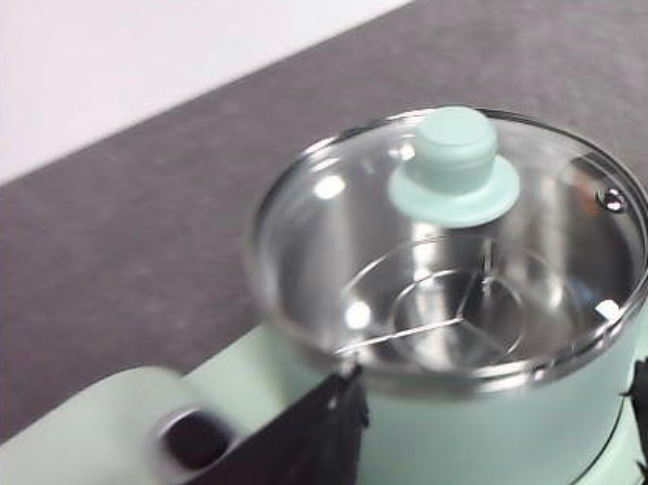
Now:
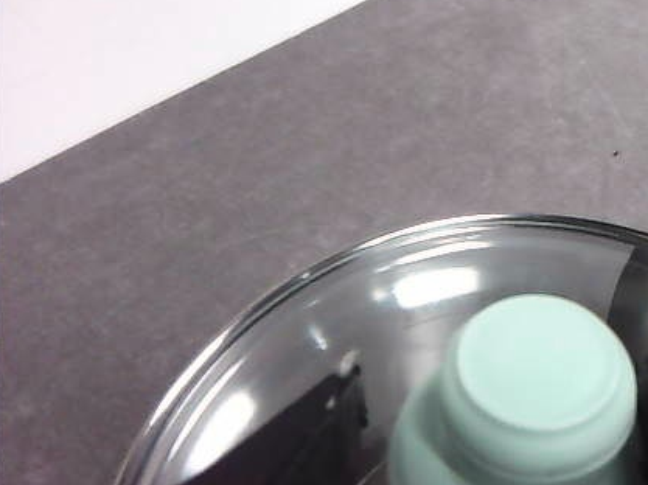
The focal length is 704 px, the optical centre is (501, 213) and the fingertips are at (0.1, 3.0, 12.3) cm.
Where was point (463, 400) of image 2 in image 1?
[421, 139]
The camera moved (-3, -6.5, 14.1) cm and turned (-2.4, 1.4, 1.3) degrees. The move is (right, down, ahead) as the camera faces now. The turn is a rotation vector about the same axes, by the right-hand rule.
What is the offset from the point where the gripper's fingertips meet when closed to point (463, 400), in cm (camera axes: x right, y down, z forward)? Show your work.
Match in image 1: (421, 139)
Lens distortion: small
Without the rotation = (421, 139) rotated by (2.4, -1.4, -1.3) degrees = (401, 111)
Shift in y = 111 - 400 = -289 px
Pixels from centre = 111 - 213 = -102 px
Depth = (focal length · move down - pixels from centre · move ahead) / shift = (704 · (-6.5) - (-102) · 14.1) / (-289) = (-4576 - (-1438.2)) / (-289) = -3137.8 / (-289) = 10.9 cm
Right of the camera = (x - centre x) · depth / focal length = (463 - 501) · 10.9 / 704 = -0.6 cm
Down from the camera = (y - centre y) · depth / focal length = (400 - 213) · 10.9 / 704 = 2.9 cm
From the fingertips = (right, down, depth) - fingertips = (-0.6, 2.9, 10.9) - (0.1, 3.0, 12.3) = (-0.7, -0.1, -1.4) cm
Would closing now pinch that exact spot? yes
